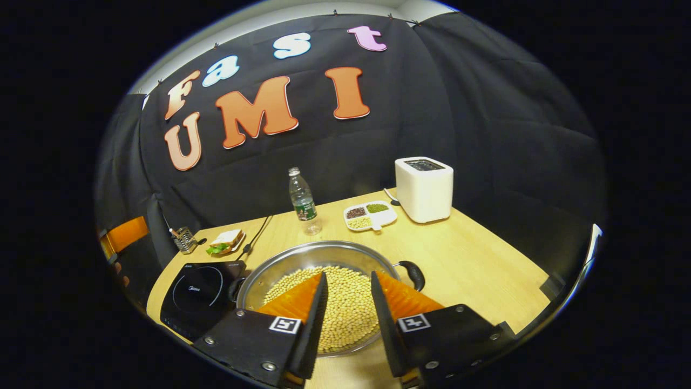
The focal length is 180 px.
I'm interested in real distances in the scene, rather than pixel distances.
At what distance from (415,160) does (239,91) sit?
2.678 ft

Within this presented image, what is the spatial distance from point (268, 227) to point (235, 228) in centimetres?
18.5

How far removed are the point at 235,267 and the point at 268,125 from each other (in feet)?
2.036

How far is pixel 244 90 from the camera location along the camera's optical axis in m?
0.520

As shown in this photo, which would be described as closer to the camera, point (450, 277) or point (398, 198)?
point (450, 277)

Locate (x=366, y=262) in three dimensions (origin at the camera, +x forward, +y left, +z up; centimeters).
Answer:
(29.5, -3.6, -13.3)

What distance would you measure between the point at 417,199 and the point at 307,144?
521mm

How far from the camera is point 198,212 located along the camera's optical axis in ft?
2.225

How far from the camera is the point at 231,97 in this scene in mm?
517

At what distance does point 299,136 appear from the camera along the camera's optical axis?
2.214ft

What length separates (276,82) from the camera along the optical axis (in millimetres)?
543

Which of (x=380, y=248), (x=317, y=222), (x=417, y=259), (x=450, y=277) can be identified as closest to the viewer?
(x=450, y=277)

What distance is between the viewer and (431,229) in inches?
16.49

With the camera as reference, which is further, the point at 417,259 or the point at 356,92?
the point at 356,92

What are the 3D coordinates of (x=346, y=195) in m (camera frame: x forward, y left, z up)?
(0.820, 0.003, 0.018)

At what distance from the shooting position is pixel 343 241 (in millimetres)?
323

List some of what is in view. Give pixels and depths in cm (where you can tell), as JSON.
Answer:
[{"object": "black induction cooktop", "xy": [196, 296]}, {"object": "water bottle", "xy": [302, 201]}, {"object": "white toaster", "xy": [423, 189], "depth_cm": 39.1}, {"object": "sandwich plate", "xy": [226, 240], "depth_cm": 45.1}, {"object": "compartment dish", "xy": [370, 215], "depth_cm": 53.2}, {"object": "steel pot", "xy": [324, 246], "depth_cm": 33.3}]

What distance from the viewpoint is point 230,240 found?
0.460 m
